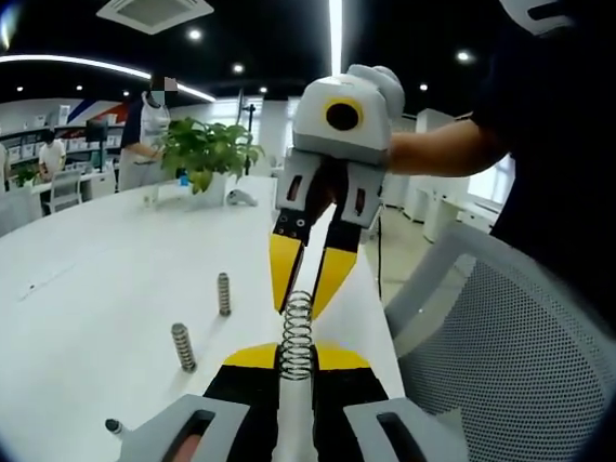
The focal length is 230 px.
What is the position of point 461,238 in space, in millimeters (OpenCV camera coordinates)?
(198, 8, 247)

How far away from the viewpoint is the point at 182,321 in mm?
233

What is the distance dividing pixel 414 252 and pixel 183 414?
322.5 centimetres

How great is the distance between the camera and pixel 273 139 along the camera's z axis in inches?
187.18

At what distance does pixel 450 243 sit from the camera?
261 mm

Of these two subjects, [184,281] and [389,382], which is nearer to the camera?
[389,382]

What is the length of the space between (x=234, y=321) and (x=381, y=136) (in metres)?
0.25

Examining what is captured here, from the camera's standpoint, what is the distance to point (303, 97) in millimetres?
144

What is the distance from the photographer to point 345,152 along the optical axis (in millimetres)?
175

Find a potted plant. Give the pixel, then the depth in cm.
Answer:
(208,148), 68.5 cm

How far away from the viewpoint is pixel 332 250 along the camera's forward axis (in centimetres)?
14.4

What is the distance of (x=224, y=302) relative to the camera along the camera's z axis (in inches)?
10.15

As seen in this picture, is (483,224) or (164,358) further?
(483,224)

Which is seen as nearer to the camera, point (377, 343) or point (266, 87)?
point (377, 343)

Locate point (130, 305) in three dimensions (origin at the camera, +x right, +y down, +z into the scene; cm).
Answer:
(-24.1, 10.0, 23.1)

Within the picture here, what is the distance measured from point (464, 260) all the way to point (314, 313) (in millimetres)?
220

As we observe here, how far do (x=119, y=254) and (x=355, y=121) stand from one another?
47.9 cm

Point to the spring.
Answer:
(298, 331)

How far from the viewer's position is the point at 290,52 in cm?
300.1
